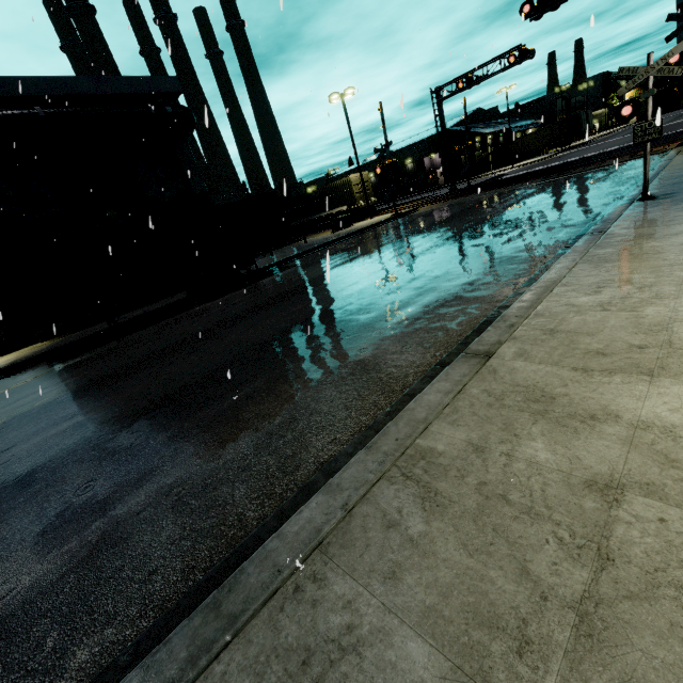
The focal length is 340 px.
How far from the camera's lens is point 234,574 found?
2086 mm

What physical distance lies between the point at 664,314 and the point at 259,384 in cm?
494

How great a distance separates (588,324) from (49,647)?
5.27 meters

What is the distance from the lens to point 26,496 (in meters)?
4.21

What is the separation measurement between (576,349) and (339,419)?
96.8 inches

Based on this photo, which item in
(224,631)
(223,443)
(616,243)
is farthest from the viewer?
(616,243)

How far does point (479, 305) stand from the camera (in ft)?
18.5

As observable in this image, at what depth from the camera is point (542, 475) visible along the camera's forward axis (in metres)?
2.13

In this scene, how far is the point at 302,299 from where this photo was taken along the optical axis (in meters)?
9.94

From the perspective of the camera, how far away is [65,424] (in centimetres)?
613

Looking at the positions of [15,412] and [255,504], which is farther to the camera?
[15,412]

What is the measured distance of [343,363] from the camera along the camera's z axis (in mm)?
5121

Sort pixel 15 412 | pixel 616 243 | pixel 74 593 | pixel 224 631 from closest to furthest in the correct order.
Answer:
pixel 224 631 < pixel 74 593 < pixel 616 243 < pixel 15 412

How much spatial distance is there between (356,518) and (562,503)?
122cm

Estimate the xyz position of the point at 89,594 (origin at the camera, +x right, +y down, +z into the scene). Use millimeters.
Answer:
(-1931, 1940, 2613)

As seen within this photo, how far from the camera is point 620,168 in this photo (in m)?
16.2

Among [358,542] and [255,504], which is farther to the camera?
[255,504]

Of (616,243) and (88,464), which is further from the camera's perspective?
(616,243)

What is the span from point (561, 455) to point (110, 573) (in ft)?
11.5

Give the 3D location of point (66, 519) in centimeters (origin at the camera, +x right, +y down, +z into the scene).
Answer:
(-287, 185, 356)

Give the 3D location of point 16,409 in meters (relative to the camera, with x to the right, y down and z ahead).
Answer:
(-7.57, 1.58, 7.96)

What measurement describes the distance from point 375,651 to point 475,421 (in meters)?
1.70

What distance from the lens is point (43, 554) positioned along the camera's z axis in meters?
3.18
